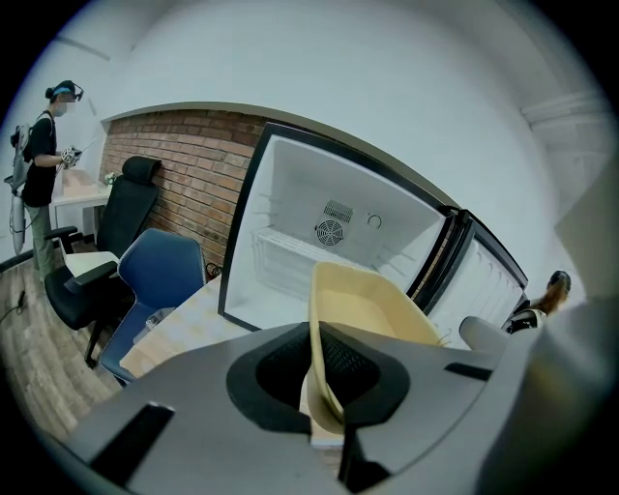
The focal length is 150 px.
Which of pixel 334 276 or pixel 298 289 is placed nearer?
pixel 334 276

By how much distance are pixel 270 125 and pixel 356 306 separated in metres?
0.336

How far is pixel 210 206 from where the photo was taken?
681 millimetres

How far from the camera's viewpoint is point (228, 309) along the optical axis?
34.3 cm

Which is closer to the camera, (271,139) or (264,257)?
(271,139)

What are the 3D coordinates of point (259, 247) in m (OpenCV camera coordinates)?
(-0.145, -0.004, 0.400)

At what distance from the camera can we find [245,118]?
559 millimetres

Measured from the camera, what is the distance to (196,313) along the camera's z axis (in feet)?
1.076

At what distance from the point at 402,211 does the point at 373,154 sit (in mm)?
380

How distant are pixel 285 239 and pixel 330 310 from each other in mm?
254

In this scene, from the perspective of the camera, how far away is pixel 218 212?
688 mm

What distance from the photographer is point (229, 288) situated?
31.6 cm

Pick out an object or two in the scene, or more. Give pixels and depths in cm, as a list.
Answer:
- small white-lined fridge (318, 193): 44.9 cm

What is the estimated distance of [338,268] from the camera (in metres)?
0.187

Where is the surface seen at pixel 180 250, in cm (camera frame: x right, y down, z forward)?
(-56.1, 1.0, 50.4)

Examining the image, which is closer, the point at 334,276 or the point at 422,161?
the point at 334,276

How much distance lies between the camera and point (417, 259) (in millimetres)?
279

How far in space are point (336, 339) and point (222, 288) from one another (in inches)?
13.01
